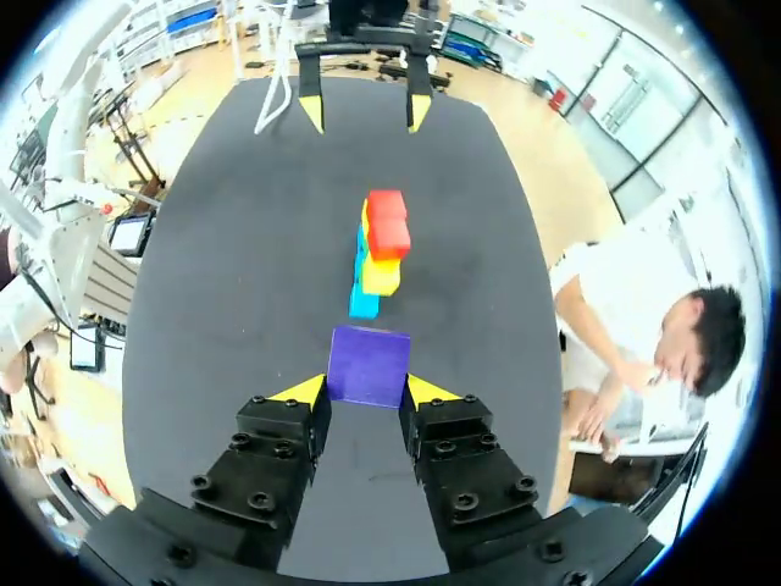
**Tell me if the purple cube would slide into a 0.052 meters opening without touching the sides. (yes/no)**
Yes.

**What distance separates the red cubes at x=388, y=222 from the purple cube at x=369, y=364 (m)?**
0.158 meters.

**Which is further into the scene, the purple cube or the red cubes?**
The red cubes.

